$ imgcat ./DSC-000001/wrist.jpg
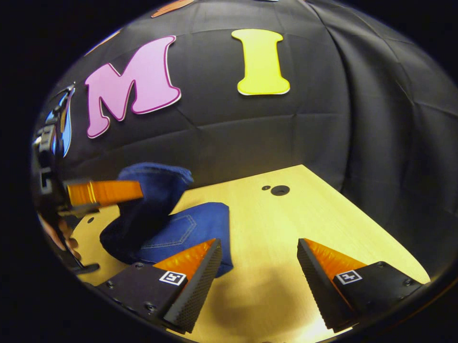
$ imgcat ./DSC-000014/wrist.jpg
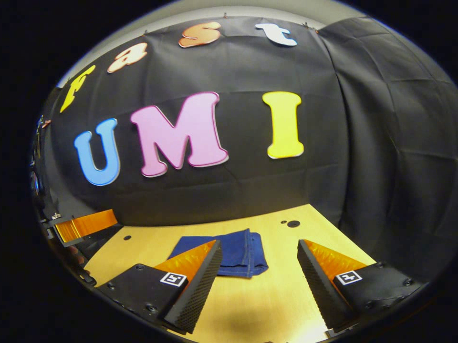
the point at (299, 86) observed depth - 559 mm
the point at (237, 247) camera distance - 471 mm
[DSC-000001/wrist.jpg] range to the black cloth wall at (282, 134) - 473 mm
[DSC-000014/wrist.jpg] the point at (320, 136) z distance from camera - 604 mm
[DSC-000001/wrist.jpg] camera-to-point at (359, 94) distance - 342 mm
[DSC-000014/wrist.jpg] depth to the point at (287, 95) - 563 mm
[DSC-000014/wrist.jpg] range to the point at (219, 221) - 699 mm
